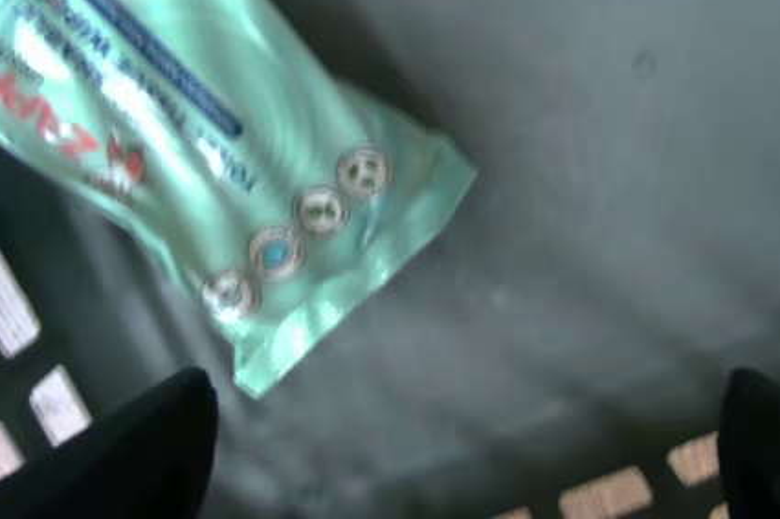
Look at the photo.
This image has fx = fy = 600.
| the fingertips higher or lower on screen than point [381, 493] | Higher. |
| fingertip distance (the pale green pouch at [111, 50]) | 10.5 centimetres. |
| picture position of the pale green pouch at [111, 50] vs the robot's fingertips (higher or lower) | Higher. |
